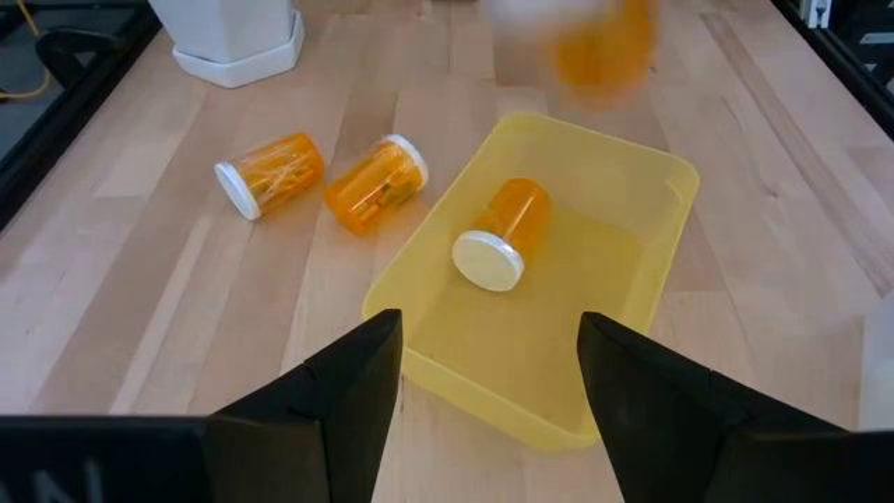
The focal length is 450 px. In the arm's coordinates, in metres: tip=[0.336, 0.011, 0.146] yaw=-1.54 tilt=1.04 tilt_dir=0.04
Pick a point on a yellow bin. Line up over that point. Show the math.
Yellow bin: pixel (489, 341)
Where the gripper would land: (478, 489)
Gap right in the image ≈ 0.010 m
Gap up in the image ≈ 0.082 m
Image right, in the arm's axes = (cos(yaw), sin(yaw)) = (cos(-1.54), sin(-1.54)) = (0.031, -1.000)
Image up, in the arm's axes = (-sin(yaw), cos(yaw)) = (1.000, 0.031)
Move = gap right × image right + gap up × image up = 0.010 × (0.031, -1.000) + 0.082 × (1.000, 0.031) = (0.082, -0.007) m
New position = tip + move = (0.336, 0.011) + (0.082, -0.007) = (0.418, 0.004) m
Distance to move = √(0.082² + (-0.007)²) = 0.082 m
Lined up before the move (within 0.02 m)? 0.082 ≥ 0.02, so no
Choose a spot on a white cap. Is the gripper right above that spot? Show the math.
White cap: pixel (489, 260)
Where the gripper would land: (478, 489)
Gap right in the image ≈ 0.011 m
Gap up in the image ≈ 0.120 m
Image right, in the arm's axes = (cos(yaw), sin(yaw)) = (cos(-1.54), sin(-1.54)) = (0.031, -1.000)
Image up, in the arm's axes = (-sin(yaw), cos(yaw)) = (1.000, 0.031)
Move = gap right × image right + gap up × image up = 0.011 × (0.031, -1.000) + 0.120 × (1.000, 0.031) = (0.120, -0.007) m
New position = tip + move = (0.336, 0.011) + (0.120, -0.007) = (0.456, 0.004) m
Distance to move = √(0.120² + (-0.007)²) = 0.120 m
Lined up (within 0.02 m)? 0.120 ≥ 0.02, so no
